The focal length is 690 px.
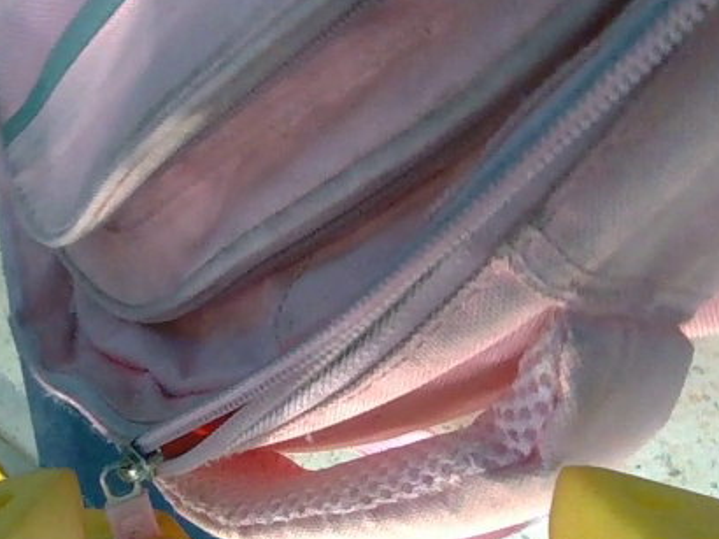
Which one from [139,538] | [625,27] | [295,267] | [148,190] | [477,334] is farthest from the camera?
[148,190]

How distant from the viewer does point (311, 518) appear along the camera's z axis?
0.14 m

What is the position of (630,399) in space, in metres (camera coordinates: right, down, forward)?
(0.045, 0.022, 0.119)

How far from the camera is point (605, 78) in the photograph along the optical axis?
0.325 feet

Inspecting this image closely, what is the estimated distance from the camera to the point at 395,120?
0.482 feet

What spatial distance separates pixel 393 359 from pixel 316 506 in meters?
0.04

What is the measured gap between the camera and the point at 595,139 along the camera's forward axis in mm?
107

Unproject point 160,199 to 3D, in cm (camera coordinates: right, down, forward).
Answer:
(-5.8, -2.0, 19.4)

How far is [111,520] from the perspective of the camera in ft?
0.49

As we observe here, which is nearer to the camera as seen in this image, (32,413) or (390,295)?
(390,295)

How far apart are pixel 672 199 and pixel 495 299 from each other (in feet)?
0.10

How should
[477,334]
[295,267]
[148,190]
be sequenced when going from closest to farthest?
1. [477,334]
2. [295,267]
3. [148,190]

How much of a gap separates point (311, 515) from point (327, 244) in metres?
0.06

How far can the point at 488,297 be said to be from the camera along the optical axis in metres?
0.12

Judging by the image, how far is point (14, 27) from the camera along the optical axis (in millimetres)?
235

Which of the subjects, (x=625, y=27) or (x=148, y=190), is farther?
(x=148, y=190)

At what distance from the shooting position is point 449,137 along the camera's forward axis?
141 millimetres

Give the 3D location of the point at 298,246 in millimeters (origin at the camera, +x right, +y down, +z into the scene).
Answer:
(-15, -6, 168)

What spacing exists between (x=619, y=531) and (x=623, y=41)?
65mm

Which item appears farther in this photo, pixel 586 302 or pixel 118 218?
pixel 118 218

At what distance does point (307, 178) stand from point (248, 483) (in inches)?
2.76

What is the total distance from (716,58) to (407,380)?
0.07m

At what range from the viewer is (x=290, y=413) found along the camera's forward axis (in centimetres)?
13.1
